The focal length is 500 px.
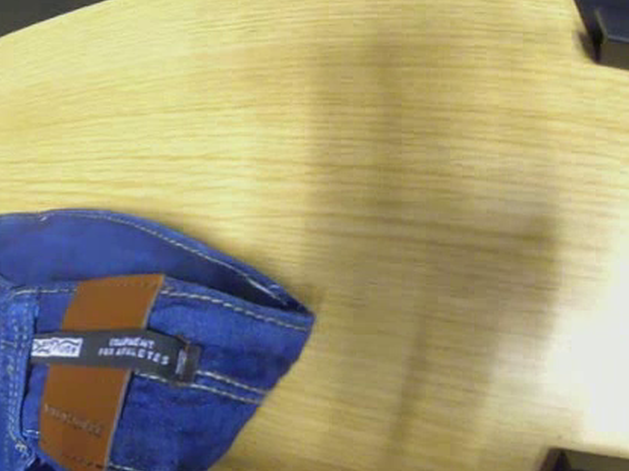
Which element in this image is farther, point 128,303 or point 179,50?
point 179,50

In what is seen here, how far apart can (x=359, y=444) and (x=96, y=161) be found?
175mm

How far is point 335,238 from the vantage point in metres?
0.163

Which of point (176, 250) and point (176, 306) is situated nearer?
point (176, 306)

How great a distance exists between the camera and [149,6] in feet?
0.691

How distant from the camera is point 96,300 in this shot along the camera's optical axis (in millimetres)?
142

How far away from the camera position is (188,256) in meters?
0.169

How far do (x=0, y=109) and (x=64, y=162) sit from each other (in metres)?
0.087

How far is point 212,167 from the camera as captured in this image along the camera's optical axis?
18.4 cm

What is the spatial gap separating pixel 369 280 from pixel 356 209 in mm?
26

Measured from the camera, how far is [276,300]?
6.11 inches

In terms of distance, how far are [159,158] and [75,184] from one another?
0.172 ft

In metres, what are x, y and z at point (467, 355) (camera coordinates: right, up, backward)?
(0.050, -0.038, -0.142)

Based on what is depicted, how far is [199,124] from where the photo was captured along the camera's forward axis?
0.622ft

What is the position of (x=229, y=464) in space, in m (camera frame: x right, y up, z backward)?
(-0.025, -0.095, -0.162)

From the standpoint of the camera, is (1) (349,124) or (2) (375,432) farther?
(1) (349,124)

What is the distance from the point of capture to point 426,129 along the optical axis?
0.158m

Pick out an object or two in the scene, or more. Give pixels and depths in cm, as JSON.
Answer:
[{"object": "waist", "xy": [112, 364], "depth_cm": 12.7}]
